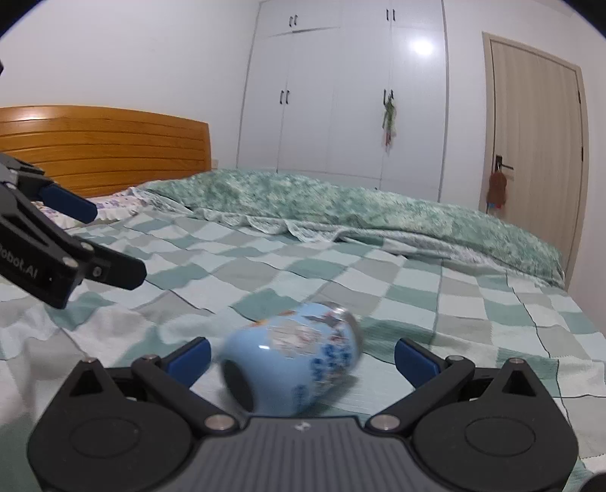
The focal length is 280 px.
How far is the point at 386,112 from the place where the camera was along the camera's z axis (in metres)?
1.76

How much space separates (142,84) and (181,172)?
0.72 meters

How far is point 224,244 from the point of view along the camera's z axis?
0.72 metres

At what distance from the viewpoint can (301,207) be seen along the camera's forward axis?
1.01 meters

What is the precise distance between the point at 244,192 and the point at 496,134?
178.5cm

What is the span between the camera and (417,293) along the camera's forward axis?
521mm

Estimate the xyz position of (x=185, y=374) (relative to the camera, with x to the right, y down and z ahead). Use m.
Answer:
(-0.051, 0.043, 0.108)

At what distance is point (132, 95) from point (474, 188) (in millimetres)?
2368

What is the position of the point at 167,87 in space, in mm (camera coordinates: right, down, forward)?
(-949, -1287, 1468)

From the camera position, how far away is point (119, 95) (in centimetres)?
117.0

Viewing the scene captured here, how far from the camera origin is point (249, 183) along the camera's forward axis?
1.17 m

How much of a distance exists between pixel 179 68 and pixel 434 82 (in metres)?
1.86

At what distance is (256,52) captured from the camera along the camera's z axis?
202.7 centimetres

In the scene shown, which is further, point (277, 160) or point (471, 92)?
point (277, 160)

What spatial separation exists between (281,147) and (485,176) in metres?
1.63

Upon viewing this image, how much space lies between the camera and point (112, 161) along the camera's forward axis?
122.5cm

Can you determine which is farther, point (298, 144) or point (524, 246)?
point (298, 144)

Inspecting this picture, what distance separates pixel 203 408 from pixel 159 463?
0.02m

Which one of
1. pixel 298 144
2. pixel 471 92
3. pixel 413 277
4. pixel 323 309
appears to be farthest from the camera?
pixel 298 144

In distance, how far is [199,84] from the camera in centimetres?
170.6

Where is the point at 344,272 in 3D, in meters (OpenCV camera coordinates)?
(0.083, -0.003, 0.586)

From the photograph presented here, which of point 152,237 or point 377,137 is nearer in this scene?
point 152,237

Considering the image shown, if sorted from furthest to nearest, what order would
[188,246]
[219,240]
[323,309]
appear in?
[219,240], [188,246], [323,309]
